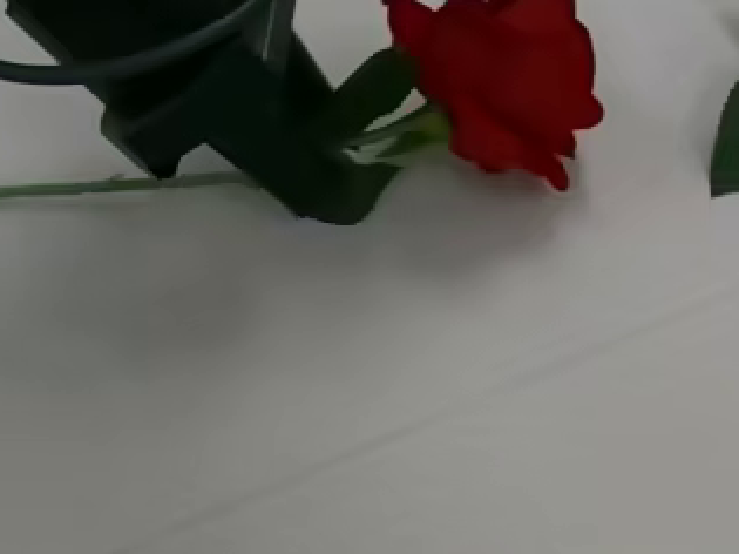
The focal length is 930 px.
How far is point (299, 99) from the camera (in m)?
0.330
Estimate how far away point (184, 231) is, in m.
0.389
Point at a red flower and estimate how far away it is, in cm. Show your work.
Pixel: (521, 73)
Opposite edges: (434, 101), (594, 72)
Apparent size = sqrt((594 - 434)**2 + (101 - 72)**2) = 163 px
Physical size ~ 6.2 cm
Distance = focal length * physical size / apparent size = 930 * 6.2 / 163 = 35.4 cm
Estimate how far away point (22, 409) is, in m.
0.356
